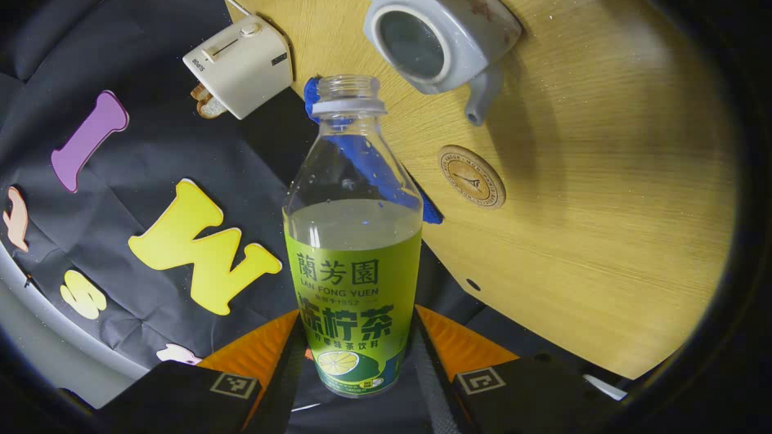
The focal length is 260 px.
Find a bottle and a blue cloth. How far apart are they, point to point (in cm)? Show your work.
Bottle: at (355, 201), depth ≈ 9.2 cm
Blue cloth: at (365, 158), depth ≈ 9.7 cm
Offset across the image ≈ 1.9 cm
Depth offset = 9.7 - 9.2 = 0.5 cm
Straight-line distance = √(offset across the image² + depth offset²) = √(1.9² + 0.5²) = 2.0 cm
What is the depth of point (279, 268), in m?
0.602
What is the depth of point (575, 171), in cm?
16.0
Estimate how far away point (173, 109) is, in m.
0.451
